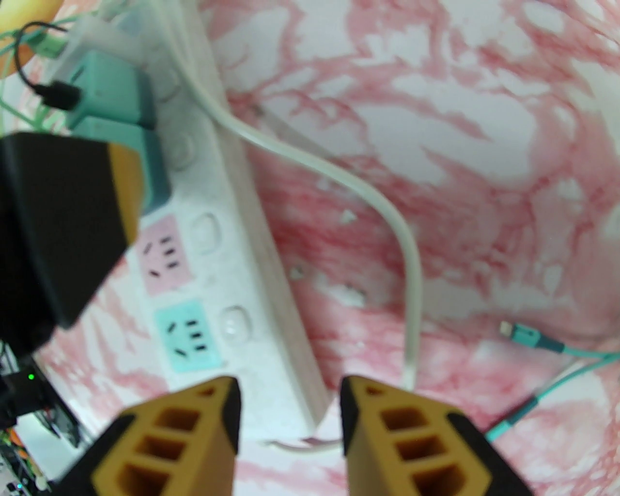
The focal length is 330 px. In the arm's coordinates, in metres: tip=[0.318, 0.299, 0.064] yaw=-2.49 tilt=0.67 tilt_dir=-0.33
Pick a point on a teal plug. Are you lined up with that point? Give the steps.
Teal plug: at (117, 92)
Going straight down, the gripper lands at: (347, 345)
Error right in the picture ≈ -0.090 m
Error up in the picture ≈ 0.120 m
Picture right, in the arm's axes = (cos(yaw), sin(yaw)) = (cos(-2.49), sin(-2.49)) = (-0.795, -0.606)
Picture up, in the arm's axes = (-sin(yaw), cos(yaw)) = (0.606, -0.795)
Move = error right × picture right + error up × picture up = -0.090 × (-0.795, -0.606) + 0.120 × (0.606, -0.795) = (0.144, -0.041) m
New position = tip + move = (0.318, 0.299) + (0.144, -0.041) = (0.462, 0.258) m
Length of the move = √(0.144² + (-0.041)²) = 0.150 m
Lined up (within 0.02 m)? 0.150 ≥ 0.02, so no
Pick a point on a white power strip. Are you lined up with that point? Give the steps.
White power strip: at (211, 288)
Going straight down, the gripper lands at: (347, 345)
Error right in the picture ≈ -0.052 m
Error up in the picture ≈ 0.029 m
Picture right, in the arm's axes = (cos(yaw), sin(yaw)) = (cos(-2.49), sin(-2.49)) = (-0.795, -0.606)
Picture up, in the arm's axes = (-sin(yaw), cos(yaw)) = (0.606, -0.795)
Move = error right × picture right + error up × picture up = -0.052 × (-0.795, -0.606) + 0.029 × (0.606, -0.795) = (0.059, 0.008) m
New position = tip + move = (0.318, 0.299) + (0.059, 0.008) = (0.377, 0.307) m
Length of the move = √(0.059² + 0.008²) = 0.060 m
Lined up (within 0.02 m)? 0.060 ≥ 0.02, so no
